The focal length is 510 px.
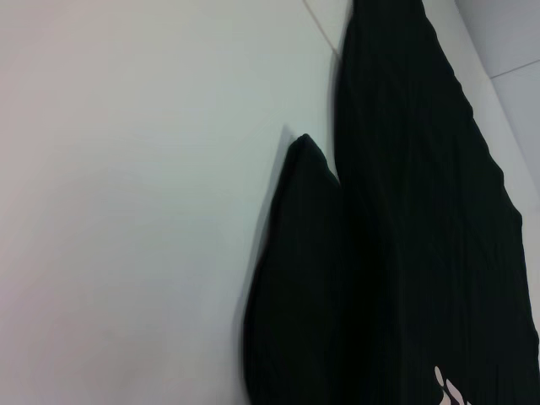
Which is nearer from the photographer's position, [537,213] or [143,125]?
[143,125]

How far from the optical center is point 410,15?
21.98 inches

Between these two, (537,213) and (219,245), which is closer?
(219,245)

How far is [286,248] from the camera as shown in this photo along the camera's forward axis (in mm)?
240

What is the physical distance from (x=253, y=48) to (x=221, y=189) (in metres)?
0.09

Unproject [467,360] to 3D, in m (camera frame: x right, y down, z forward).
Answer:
(0.167, 0.128, 0.426)

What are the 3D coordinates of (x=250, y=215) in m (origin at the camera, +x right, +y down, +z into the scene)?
(-0.006, 0.004, 0.227)

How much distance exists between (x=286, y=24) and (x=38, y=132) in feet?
0.65

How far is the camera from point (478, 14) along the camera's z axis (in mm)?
905

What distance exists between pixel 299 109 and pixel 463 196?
1.077 feet

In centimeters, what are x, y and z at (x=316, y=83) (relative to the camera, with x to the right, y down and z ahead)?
(3.3, -7.7, 32.5)

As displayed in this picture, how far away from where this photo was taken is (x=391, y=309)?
0.27 metres

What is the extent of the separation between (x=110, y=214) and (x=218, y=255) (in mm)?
52

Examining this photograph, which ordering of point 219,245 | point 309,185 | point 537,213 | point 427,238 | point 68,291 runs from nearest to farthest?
point 68,291 < point 219,245 < point 309,185 < point 427,238 < point 537,213

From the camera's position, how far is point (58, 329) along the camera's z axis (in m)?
0.14

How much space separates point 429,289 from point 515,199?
55.6 centimetres

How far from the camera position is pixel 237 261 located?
21.1 centimetres

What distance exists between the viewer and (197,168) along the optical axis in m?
0.20

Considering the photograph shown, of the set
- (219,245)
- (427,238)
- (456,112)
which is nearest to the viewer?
(219,245)

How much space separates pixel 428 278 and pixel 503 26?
2.288 ft

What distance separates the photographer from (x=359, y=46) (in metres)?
0.40

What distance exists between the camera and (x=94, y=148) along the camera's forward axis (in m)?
0.17
